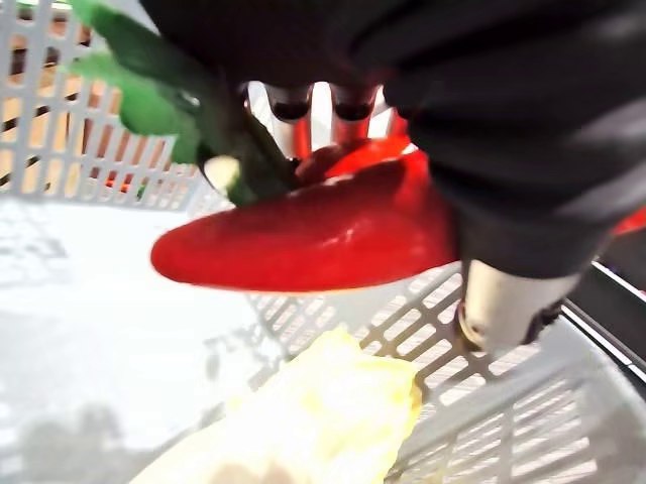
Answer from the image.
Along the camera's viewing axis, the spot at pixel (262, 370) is 25.6 cm out.
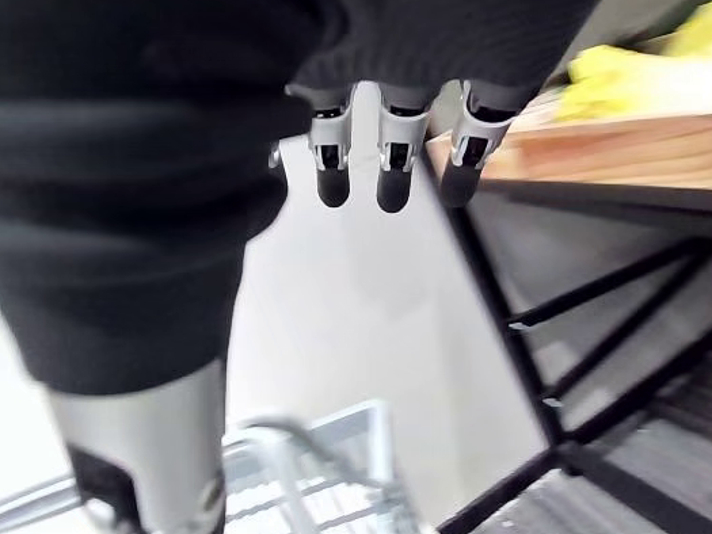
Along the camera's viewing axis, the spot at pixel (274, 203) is 7.2 cm out.
